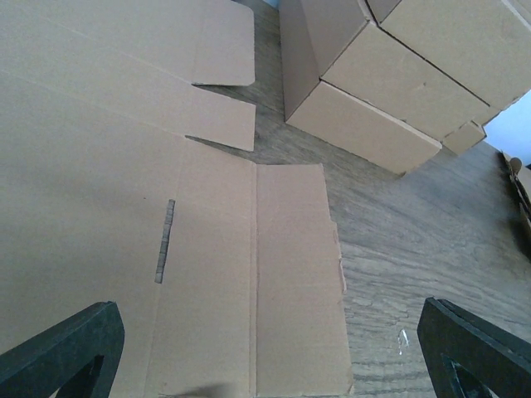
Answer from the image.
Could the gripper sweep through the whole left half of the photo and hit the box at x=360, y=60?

no

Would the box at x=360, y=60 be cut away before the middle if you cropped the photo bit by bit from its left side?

no

